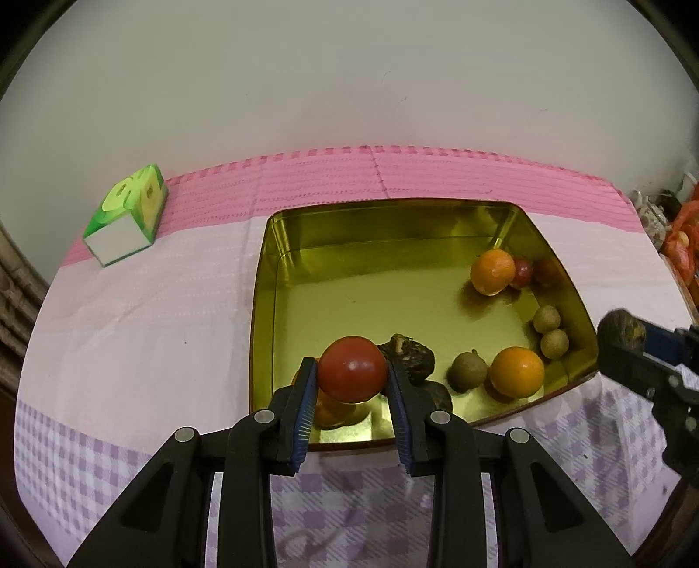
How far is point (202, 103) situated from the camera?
0.27 metres

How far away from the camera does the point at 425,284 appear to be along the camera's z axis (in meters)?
0.22

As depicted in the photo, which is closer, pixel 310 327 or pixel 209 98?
pixel 310 327

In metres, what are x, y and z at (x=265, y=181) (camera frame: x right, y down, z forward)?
(-0.112, -0.151, 0.319)

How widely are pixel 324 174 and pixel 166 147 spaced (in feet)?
0.91

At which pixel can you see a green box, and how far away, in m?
[127,221], 0.223 m

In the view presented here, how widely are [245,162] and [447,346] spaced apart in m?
0.37

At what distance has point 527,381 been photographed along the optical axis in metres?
0.14

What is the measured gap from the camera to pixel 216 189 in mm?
319

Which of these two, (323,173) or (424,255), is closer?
(424,255)

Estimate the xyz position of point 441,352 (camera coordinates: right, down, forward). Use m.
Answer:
(0.066, 0.042, 0.186)

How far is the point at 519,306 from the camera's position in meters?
0.21

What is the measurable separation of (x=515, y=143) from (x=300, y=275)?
1.426ft

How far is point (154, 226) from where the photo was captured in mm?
272

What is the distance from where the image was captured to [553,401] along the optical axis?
6.13 inches

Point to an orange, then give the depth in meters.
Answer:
(326, 409), 0.138 meters

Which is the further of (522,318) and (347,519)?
(522,318)

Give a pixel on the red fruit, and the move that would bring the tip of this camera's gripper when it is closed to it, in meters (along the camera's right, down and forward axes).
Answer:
(352, 369), offset (0.001, -0.005, -0.024)

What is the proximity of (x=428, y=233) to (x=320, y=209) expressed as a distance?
0.344 feet

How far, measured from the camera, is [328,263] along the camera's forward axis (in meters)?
0.23
